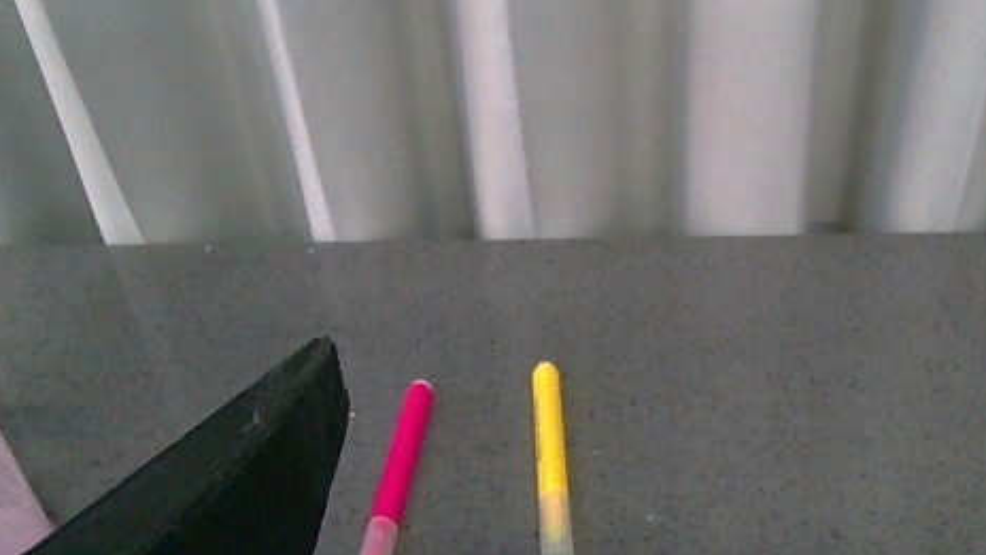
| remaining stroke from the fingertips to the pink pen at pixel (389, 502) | 21.1 cm |
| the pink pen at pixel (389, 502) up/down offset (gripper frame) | down by 28.6 cm |
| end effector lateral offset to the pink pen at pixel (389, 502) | left by 12.0 cm |
